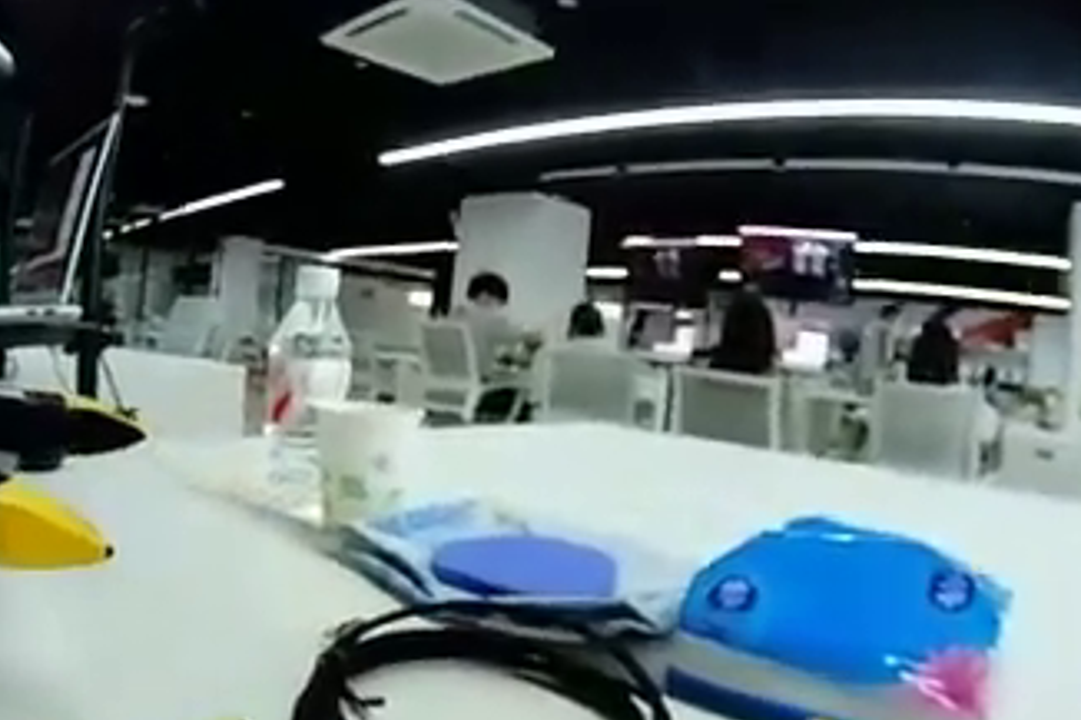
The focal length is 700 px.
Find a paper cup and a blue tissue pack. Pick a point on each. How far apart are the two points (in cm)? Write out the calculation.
Paper cup: pixel (363, 442), depth ~ 44.7 cm
Blue tissue pack: pixel (827, 618), depth ~ 23.9 cm
Offset in the image plane ~ 22.2 cm
Depth offset = 44.7 - 23.9 = 20.8 cm
Total distance = sqrt(offset in the image plane**2 + depth offset**2) = sqrt(22.2**2 + 20.8**2) = 30.4 cm
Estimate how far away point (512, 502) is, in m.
0.612
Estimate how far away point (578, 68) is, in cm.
367.4
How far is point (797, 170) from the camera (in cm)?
433.6
